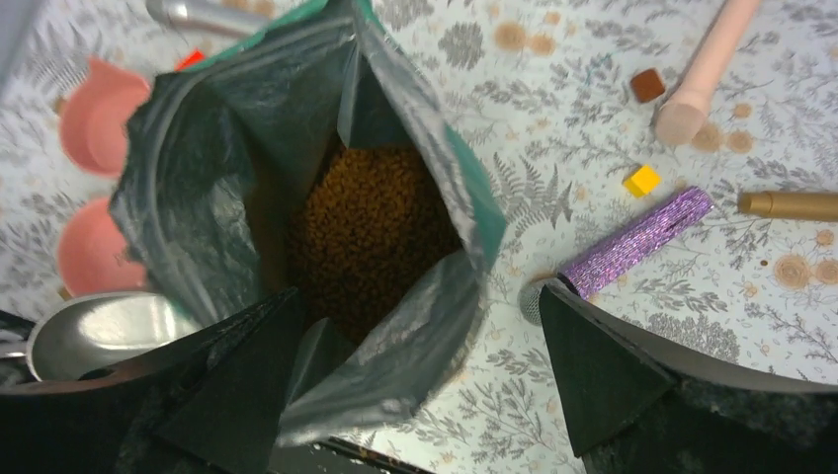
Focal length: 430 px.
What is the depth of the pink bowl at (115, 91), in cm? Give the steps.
True span ≈ 12.3 cm
Edge pixels: (82, 168), (118, 68)
Span in the image = sqrt((118 - 82)^2 + (168 - 68)^2) = 106 px
Depth = focal length * true span / span in the image = 430 * 12.3 / 106 = 49.9 cm
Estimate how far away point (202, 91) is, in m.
0.158
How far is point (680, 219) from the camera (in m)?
0.463
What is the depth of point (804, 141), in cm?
49.9
